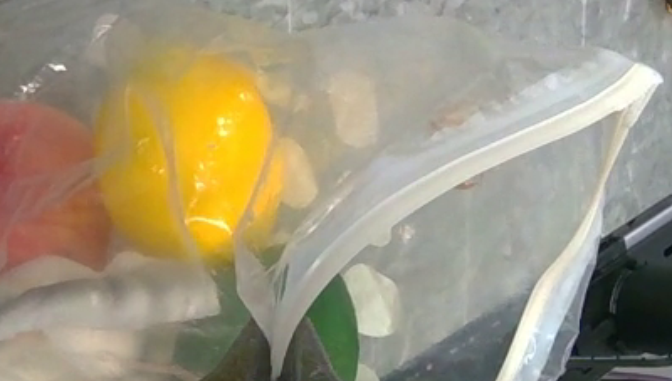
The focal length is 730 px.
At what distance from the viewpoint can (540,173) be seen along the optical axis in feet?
1.597

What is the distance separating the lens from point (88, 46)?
32.7 centimetres

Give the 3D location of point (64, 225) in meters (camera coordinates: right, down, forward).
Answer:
(-0.097, 0.013, 0.255)

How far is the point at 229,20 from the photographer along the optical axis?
0.366 meters

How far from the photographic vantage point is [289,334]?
0.404 feet

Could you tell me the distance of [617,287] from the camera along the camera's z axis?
510mm

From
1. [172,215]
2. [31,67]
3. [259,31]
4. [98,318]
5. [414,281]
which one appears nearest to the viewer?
[98,318]

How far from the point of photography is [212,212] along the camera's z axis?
0.249 metres

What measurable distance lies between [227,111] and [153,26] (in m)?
0.115

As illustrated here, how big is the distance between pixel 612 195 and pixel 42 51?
1.292 ft

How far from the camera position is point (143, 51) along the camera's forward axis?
336 mm

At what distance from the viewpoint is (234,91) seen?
0.835ft

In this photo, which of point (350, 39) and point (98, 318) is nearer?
point (98, 318)

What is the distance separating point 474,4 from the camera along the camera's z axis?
45.5 cm

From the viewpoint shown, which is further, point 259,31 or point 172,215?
point 259,31

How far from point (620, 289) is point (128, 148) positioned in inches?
15.02

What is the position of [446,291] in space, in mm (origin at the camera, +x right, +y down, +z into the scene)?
(66, 62, 440)

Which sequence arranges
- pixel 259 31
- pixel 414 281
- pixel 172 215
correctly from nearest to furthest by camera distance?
pixel 172 215 → pixel 259 31 → pixel 414 281

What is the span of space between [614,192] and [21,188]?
0.413 m

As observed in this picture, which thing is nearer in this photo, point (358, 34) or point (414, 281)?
point (358, 34)

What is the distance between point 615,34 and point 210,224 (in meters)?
0.389

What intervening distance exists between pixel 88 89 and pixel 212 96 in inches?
3.94

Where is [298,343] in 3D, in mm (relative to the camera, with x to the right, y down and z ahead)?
(-6, 26, 120)
